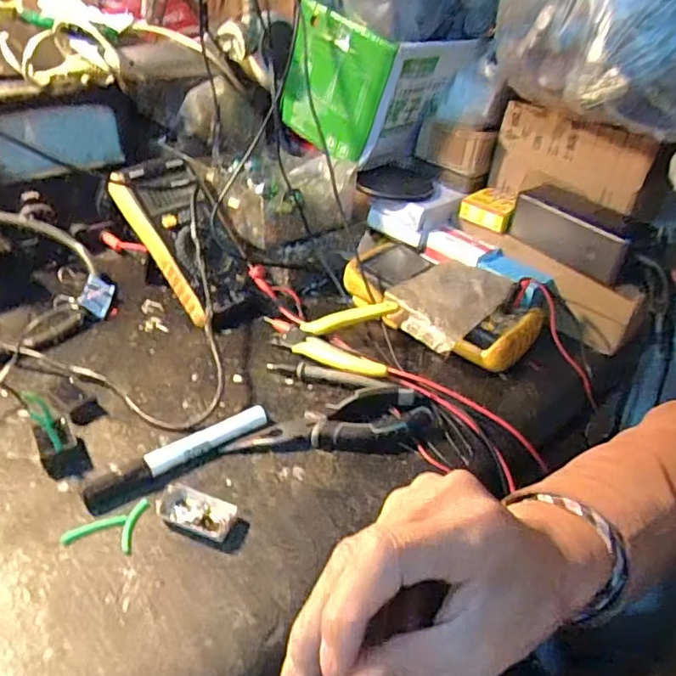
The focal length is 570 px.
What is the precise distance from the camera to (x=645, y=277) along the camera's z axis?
51.3cm

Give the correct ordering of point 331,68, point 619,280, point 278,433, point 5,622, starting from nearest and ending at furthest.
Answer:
point 5,622 → point 278,433 → point 619,280 → point 331,68

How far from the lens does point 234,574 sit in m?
0.343

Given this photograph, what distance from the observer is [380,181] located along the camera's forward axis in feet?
2.150

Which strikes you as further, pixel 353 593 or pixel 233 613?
pixel 233 613

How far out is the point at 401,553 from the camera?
20.6cm

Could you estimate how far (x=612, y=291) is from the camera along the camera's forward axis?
0.544m

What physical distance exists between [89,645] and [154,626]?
0.033m

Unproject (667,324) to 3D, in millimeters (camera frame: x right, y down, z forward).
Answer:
(299, -12, 516)

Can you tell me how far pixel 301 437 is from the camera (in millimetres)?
433

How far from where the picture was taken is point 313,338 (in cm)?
52.9

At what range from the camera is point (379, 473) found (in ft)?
1.380

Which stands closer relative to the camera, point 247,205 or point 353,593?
point 353,593

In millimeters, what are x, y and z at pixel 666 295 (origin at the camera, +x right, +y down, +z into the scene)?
(291, -37, 506)

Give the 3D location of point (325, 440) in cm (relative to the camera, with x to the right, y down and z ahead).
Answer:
(-0.9, 7.8, 43.3)

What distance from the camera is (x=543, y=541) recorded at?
0.275 m

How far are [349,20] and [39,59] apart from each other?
1.048ft

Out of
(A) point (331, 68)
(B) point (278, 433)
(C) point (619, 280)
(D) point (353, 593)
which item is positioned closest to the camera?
(D) point (353, 593)

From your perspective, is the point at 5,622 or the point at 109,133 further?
the point at 109,133

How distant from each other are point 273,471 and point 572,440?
0.300 meters

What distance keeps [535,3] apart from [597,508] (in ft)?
1.253

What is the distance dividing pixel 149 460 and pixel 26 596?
106 millimetres

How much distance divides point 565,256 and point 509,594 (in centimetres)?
40.6
